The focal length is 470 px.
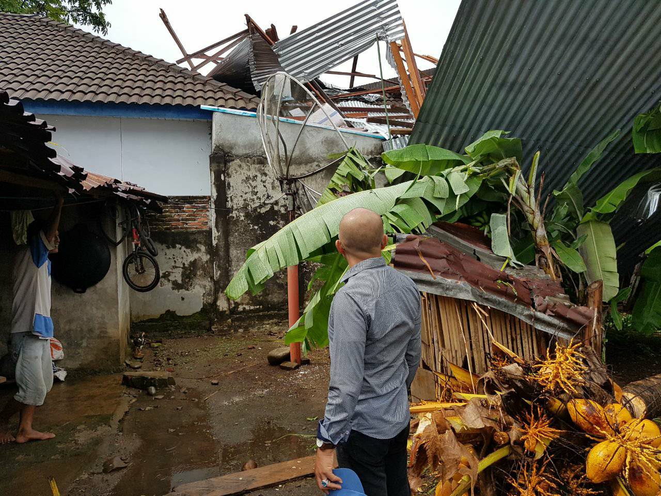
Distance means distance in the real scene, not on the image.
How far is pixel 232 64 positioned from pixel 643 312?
10121 mm

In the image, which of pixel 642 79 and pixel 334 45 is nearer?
pixel 642 79

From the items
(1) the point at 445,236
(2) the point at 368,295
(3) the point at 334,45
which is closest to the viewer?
(2) the point at 368,295

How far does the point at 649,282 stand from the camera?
483 cm

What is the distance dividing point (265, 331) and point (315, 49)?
518 centimetres

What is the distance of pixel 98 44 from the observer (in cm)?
1202

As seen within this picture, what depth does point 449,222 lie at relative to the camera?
4199mm

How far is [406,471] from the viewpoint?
232 centimetres

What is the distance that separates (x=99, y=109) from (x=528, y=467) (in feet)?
30.2

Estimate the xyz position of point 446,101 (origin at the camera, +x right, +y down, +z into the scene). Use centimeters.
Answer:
(127, -160, 518)

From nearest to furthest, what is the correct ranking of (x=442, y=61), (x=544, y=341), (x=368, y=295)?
(x=368, y=295), (x=544, y=341), (x=442, y=61)

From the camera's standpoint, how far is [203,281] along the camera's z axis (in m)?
8.95

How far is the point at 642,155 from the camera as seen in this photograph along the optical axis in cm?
501

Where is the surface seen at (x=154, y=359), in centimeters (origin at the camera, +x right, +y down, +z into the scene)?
(-274, 175, 741)

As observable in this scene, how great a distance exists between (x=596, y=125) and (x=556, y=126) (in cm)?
39

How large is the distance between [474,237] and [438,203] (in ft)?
1.72

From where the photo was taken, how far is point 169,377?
6.30 meters

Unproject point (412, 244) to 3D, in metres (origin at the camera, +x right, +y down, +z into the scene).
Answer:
(0.61, -0.02, 3.53)

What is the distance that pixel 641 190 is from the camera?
15.6 ft

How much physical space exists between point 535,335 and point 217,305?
21.6ft

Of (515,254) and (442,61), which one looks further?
(442,61)

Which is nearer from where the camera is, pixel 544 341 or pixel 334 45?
pixel 544 341

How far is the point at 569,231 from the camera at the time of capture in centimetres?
427
